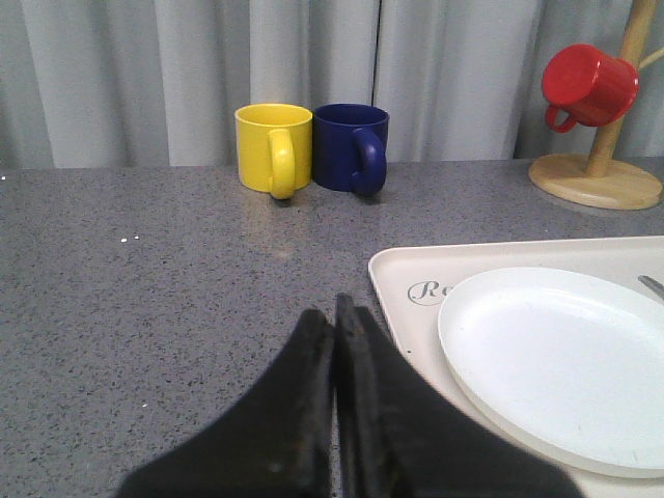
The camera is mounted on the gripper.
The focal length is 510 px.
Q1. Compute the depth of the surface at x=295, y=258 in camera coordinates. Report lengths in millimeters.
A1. 460 mm

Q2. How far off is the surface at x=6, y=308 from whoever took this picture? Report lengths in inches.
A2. 15 in

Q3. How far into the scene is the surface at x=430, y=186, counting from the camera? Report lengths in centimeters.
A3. 61 cm

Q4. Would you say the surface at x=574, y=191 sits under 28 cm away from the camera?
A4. no

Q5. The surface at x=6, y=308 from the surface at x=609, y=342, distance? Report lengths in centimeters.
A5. 45 cm

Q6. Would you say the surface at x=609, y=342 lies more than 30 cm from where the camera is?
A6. yes

